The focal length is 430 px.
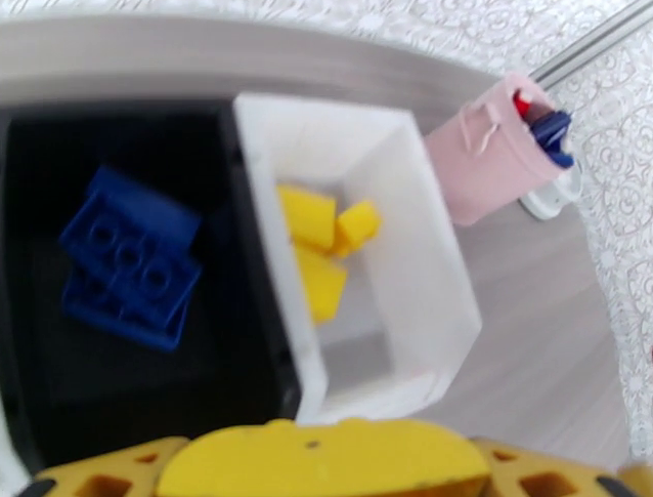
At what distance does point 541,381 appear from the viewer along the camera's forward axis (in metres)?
0.377

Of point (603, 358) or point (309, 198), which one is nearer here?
point (309, 198)

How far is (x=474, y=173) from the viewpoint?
1.053ft

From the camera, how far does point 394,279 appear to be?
0.935ft

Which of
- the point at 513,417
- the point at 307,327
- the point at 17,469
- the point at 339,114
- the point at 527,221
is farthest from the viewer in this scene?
the point at 527,221

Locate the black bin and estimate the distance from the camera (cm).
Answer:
(10,296), 12.5 cm

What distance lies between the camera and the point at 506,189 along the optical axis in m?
0.319

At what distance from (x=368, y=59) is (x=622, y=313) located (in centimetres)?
53.0

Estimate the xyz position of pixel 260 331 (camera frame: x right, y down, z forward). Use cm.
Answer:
(-2.7, 3.4, 17.4)

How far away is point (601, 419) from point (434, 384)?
0.365 meters

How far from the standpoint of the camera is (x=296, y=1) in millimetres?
356

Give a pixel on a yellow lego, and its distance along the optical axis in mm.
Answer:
[322, 466], 70 mm

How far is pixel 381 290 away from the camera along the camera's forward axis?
296 millimetres

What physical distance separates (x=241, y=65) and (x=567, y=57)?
1.713 ft

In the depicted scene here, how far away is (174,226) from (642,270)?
2.082 ft

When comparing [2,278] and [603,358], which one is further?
[603,358]

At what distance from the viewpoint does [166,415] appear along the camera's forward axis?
203 mm

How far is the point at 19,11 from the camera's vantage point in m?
0.233

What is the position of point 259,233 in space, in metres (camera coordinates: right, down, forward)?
(-0.029, -0.007, 0.183)
